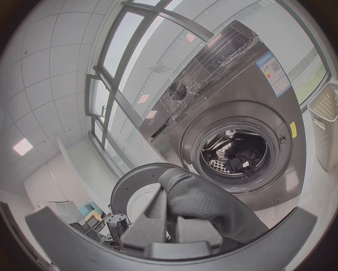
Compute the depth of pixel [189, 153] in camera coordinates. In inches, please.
approx. 15.4 in
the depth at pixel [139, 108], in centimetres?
approx. 149.0 cm
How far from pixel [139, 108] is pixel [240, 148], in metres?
approx. 1.494 m
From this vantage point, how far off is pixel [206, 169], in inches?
approx. 15.9 in
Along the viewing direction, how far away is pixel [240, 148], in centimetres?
approx. 46.3 cm
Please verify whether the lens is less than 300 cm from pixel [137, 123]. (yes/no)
yes
